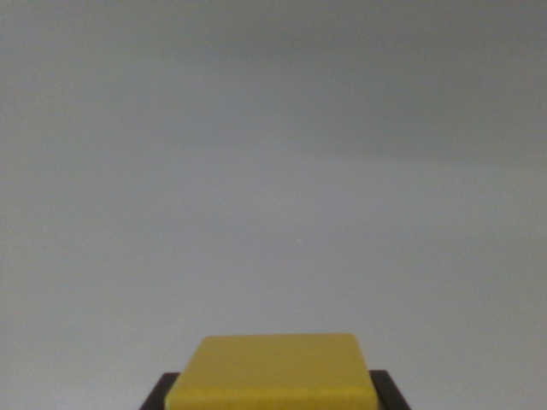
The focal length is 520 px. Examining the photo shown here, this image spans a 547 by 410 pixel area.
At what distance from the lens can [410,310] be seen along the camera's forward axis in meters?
0.356

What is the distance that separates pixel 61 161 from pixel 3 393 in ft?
0.555

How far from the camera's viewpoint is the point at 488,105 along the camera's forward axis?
1.146 feet

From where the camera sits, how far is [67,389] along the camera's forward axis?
37.0 centimetres

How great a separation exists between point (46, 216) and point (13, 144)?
0.055 m

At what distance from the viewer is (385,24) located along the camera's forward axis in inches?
13.84

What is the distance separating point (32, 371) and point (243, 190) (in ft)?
0.643

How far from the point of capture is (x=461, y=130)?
0.351 meters

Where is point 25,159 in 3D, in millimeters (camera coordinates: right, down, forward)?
(-176, -36, 368)

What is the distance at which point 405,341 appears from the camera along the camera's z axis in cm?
35.7

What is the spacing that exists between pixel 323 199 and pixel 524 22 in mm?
175

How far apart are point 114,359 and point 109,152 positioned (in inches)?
5.70

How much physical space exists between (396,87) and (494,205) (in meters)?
0.102

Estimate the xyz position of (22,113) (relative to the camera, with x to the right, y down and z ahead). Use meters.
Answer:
(-0.177, -0.068, 0.367)

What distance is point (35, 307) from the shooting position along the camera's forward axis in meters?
0.370

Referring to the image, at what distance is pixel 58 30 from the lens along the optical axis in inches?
14.34

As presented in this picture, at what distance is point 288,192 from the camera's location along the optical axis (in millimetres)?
360

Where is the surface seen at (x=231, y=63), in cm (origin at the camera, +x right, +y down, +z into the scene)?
(-3.1, -10.1, 35.9)
